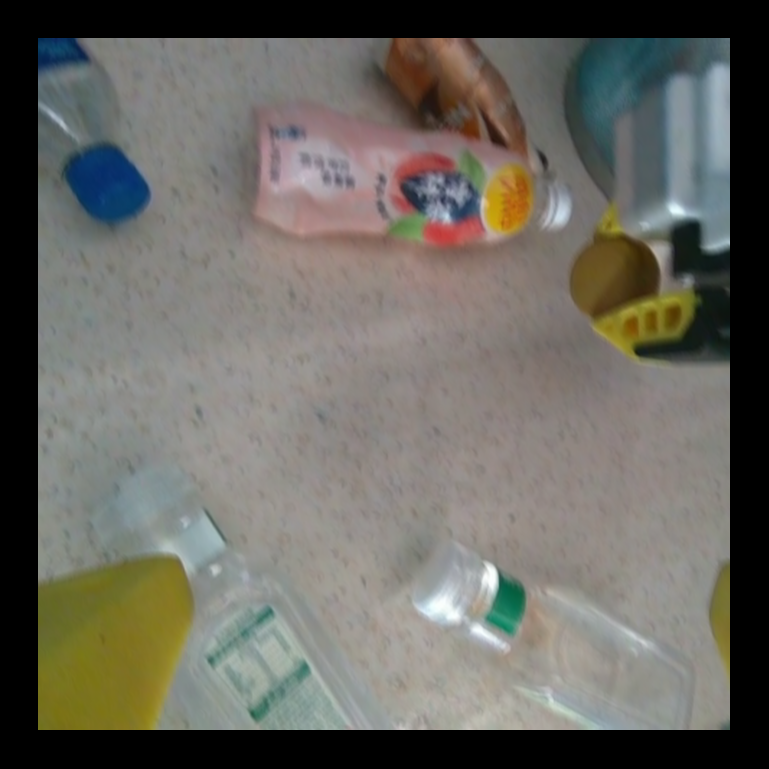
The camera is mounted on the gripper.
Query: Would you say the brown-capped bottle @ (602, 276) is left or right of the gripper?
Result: right
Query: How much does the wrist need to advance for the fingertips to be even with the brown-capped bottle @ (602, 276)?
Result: 7.5 inches
